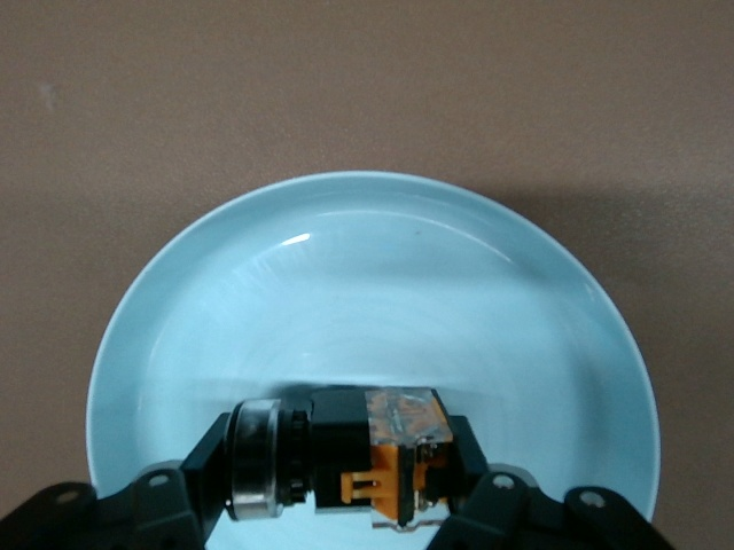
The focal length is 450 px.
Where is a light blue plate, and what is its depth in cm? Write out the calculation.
Pixel: (348, 277)
Endpoints: (108, 327), (636, 350)
Apparent size = √((636 - 108)² + (350 - 327)²) = 529 px
Physical size ≈ 16.4 cm
Distance = focal length × physical size / apparent size = 450 × 16.4 / 529 = 14.0 cm
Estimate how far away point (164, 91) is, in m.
0.148
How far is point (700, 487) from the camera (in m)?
0.154
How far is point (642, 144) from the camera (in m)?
0.139
